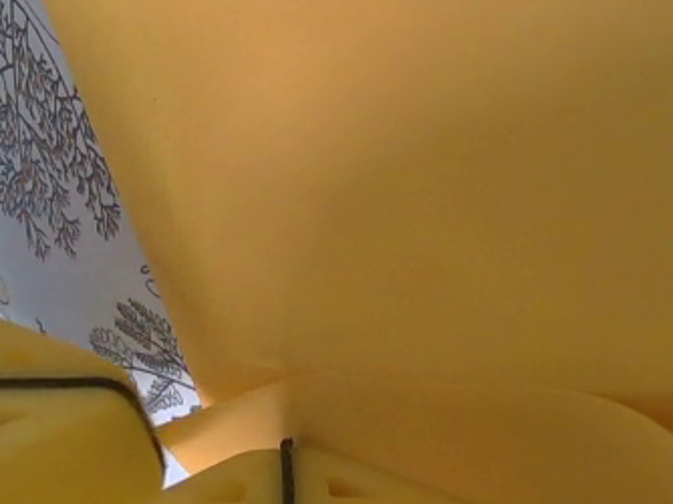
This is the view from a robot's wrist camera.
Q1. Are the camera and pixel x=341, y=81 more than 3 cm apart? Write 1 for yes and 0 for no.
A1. 1

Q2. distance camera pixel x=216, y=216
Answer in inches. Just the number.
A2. 3.5

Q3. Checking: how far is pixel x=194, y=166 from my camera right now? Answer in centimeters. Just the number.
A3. 8.9

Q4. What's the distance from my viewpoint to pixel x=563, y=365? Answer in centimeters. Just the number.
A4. 6.4

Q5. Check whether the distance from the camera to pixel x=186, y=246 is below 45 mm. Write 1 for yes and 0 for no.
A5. 0

